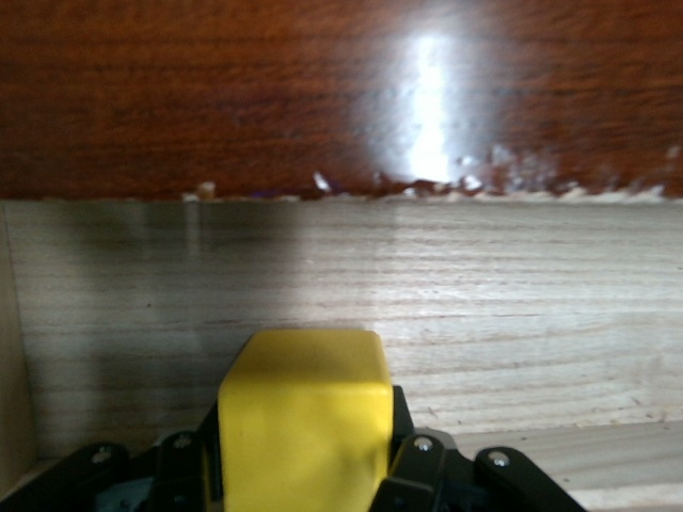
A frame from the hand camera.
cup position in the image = Not found.
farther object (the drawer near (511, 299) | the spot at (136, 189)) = drawer near (511, 299)
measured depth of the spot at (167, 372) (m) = 0.168
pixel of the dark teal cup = Dark teal cup not visible.
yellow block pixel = (306, 419)
